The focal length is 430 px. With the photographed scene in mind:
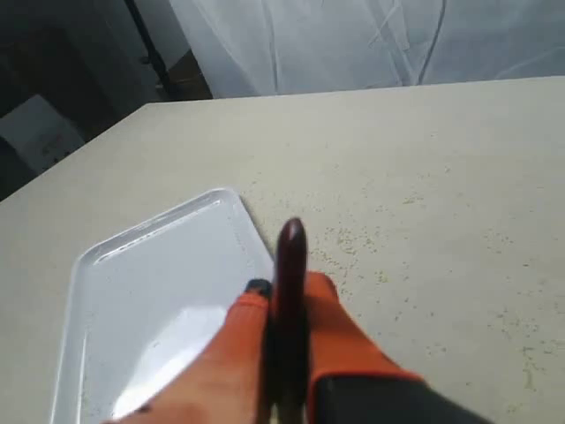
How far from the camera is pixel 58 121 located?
1515 mm

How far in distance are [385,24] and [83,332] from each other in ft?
1.951

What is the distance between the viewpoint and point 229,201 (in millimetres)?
484

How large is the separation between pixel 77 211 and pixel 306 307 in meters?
0.593

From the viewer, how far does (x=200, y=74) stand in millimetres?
1002

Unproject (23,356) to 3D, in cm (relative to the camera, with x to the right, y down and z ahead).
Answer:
(-23.4, 14.8, 39.9)

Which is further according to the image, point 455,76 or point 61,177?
point 61,177

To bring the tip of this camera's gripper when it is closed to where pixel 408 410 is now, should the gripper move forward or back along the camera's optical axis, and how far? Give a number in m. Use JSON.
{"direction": "back", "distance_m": 0.058}

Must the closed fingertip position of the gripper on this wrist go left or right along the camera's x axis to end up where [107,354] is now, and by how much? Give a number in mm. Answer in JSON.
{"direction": "left", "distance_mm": 145}

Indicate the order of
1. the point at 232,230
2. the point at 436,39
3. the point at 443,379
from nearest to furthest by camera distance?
the point at 443,379 → the point at 232,230 → the point at 436,39

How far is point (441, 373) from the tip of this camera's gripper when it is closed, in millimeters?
178

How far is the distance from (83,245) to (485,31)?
0.604 metres

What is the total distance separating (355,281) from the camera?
0.334 m

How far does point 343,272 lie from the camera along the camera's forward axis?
13.61 inches

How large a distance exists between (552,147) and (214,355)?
1.302 feet

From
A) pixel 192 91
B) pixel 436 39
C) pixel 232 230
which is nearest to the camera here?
pixel 232 230

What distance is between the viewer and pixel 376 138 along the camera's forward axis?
0.498 metres

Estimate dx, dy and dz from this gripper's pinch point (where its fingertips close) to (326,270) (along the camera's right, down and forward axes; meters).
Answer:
(0.035, 0.029, 0.234)

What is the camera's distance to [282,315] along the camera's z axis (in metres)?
0.091

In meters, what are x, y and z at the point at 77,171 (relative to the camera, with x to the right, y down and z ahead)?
(-0.349, -0.038, 0.750)

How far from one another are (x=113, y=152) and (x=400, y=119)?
19.91 inches

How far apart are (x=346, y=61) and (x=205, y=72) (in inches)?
13.94

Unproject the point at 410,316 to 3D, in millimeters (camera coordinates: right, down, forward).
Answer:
(86, 82, 293)

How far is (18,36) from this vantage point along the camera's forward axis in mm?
1583

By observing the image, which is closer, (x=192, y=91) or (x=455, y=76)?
(x=455, y=76)

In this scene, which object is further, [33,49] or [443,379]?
[33,49]

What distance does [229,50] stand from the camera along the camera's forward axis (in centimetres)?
89.9
